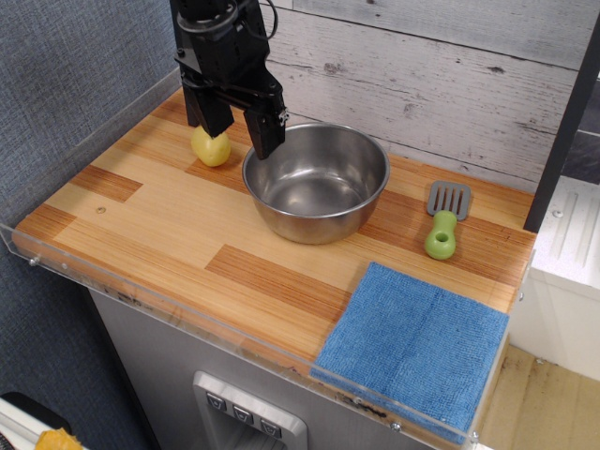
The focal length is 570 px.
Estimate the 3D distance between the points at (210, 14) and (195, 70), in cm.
5.9
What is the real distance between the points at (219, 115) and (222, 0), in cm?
11.3
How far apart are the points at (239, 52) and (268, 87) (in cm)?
3.4
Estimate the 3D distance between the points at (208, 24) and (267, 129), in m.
0.082
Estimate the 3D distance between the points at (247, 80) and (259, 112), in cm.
2.4
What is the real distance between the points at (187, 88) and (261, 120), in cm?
7.2
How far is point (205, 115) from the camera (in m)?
0.446
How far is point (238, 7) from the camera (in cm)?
37.3
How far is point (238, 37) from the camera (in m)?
0.383
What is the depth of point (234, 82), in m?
0.392
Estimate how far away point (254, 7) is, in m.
0.384
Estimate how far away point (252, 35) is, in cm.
39.3
